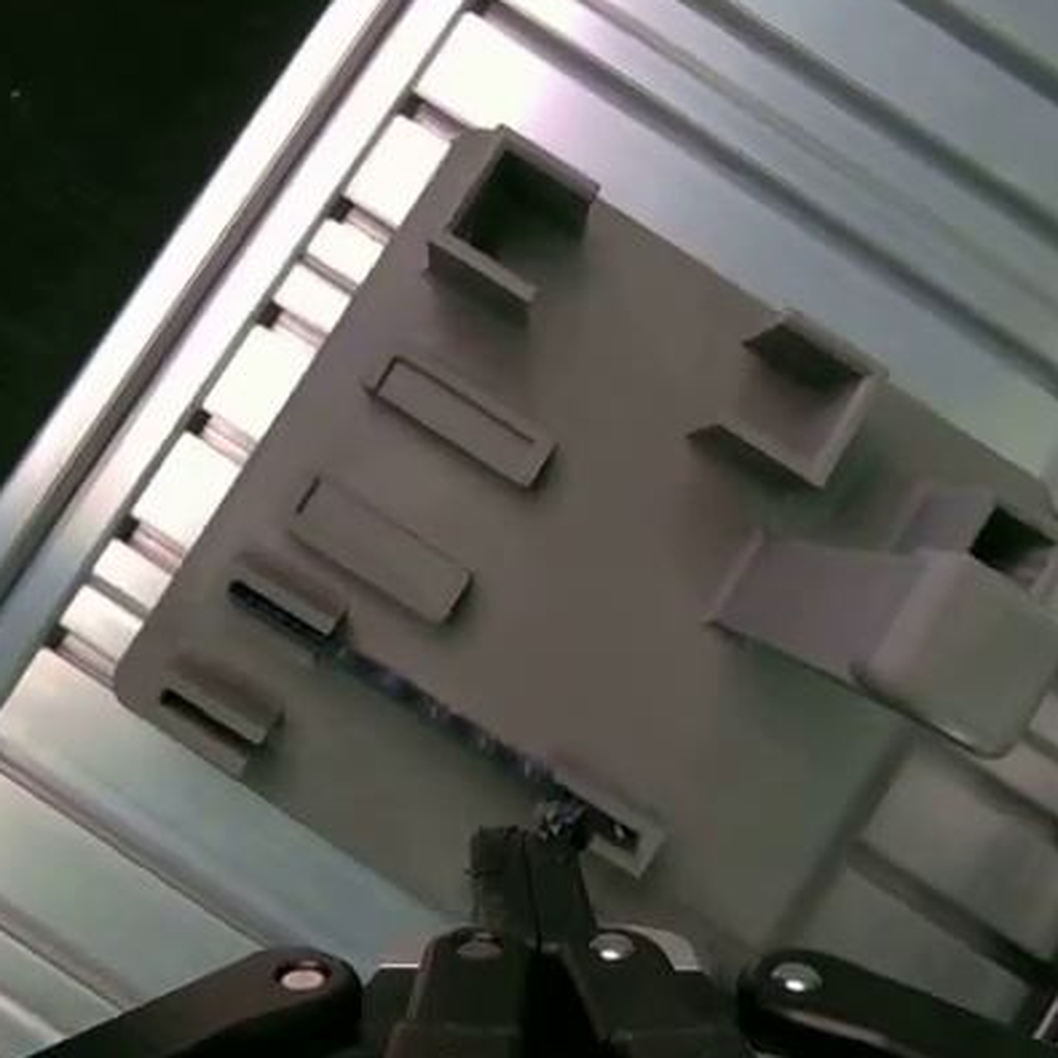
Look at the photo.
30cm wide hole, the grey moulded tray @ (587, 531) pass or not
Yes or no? Yes.
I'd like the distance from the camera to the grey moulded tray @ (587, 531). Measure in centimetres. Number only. 32.1
